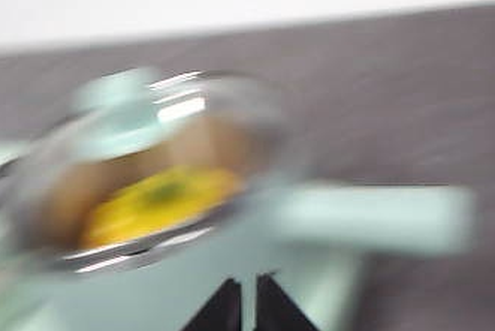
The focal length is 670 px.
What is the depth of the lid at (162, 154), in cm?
36.1
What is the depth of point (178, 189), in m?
0.387
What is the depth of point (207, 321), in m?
0.103
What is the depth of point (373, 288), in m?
0.428
